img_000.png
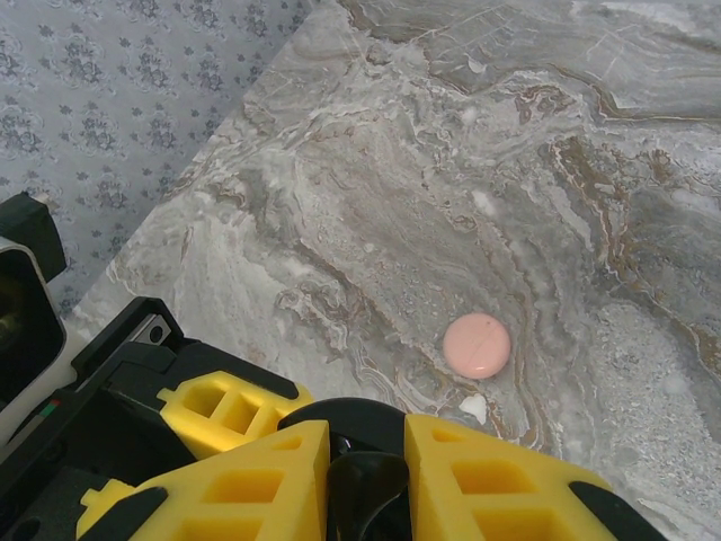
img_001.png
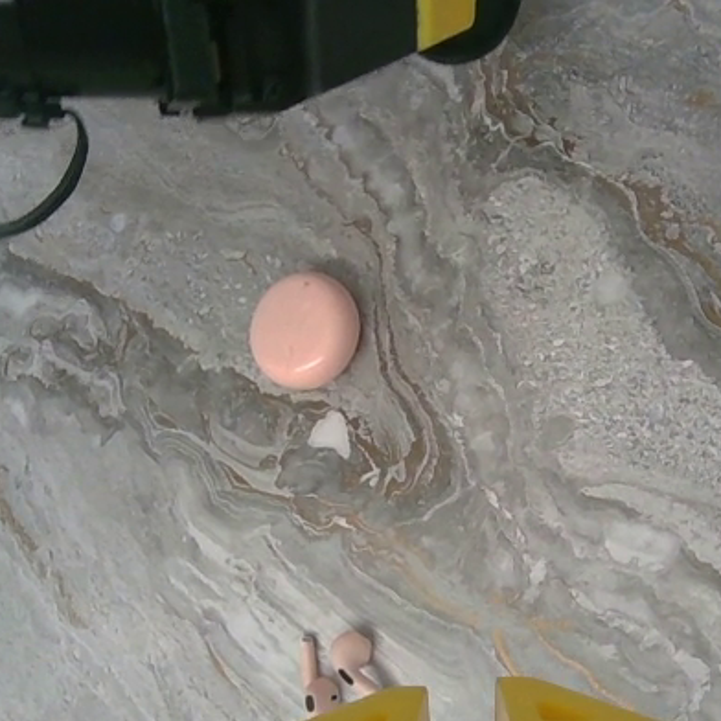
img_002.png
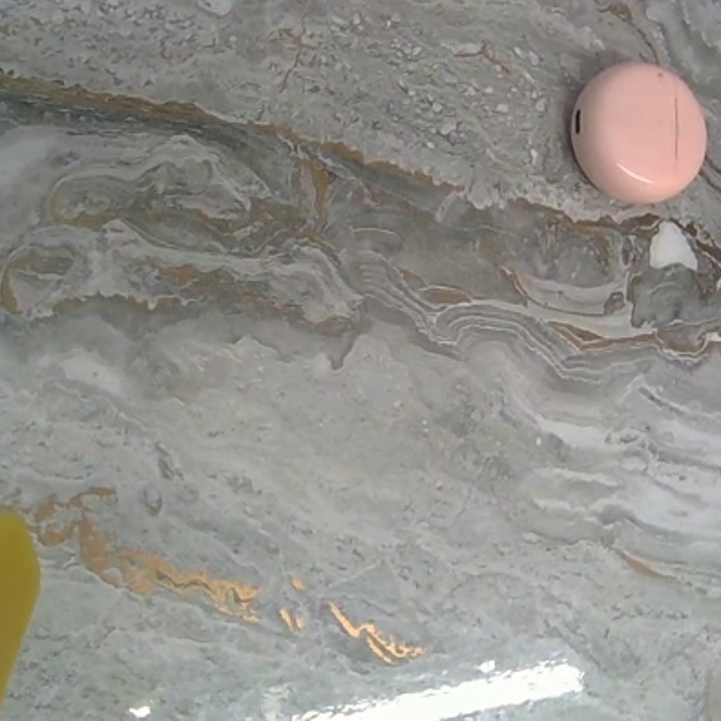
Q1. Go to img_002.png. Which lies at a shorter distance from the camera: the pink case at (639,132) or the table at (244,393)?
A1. the table

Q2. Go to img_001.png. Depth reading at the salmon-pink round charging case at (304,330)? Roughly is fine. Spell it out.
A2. twenty-nine centimetres

